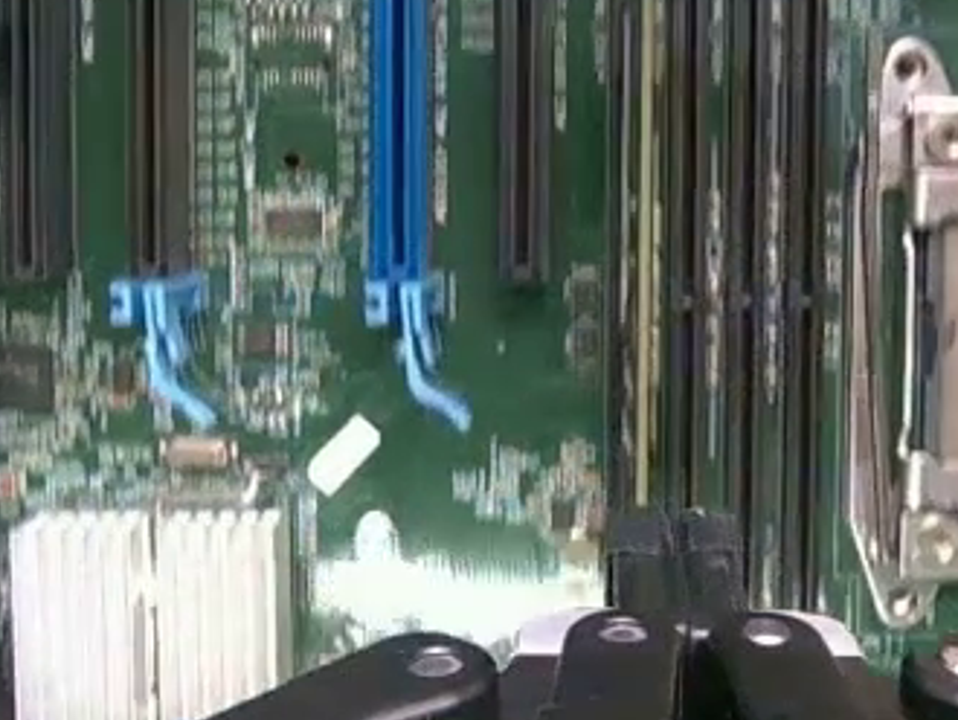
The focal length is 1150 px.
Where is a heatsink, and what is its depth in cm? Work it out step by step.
Location: (152, 616)
Edge pixels: (12, 643), (288, 634)
Size in pixels = √((288 - 12)² + (643 - 634)²) = 276 px
Real size ≈ 4.5 cm
Depth = focal length · real size / size in pixels = 1150 · 4.5 / 276 = 18.8 cm
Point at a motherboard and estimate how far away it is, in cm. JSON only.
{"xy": [422, 45], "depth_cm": 19.3}
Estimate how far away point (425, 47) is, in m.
0.196
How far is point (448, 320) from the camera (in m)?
0.199
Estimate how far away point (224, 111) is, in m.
0.197
